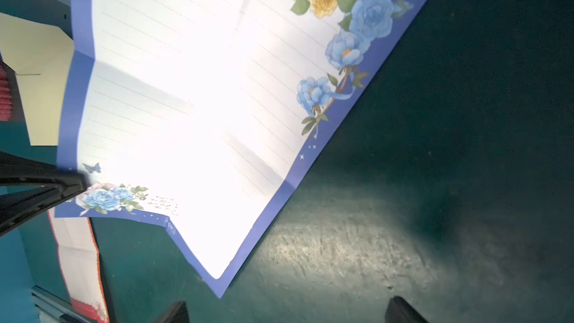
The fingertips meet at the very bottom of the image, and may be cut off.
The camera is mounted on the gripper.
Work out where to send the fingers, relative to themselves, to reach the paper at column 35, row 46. 0.322 m left, 0.107 m up, 0.273 m forward
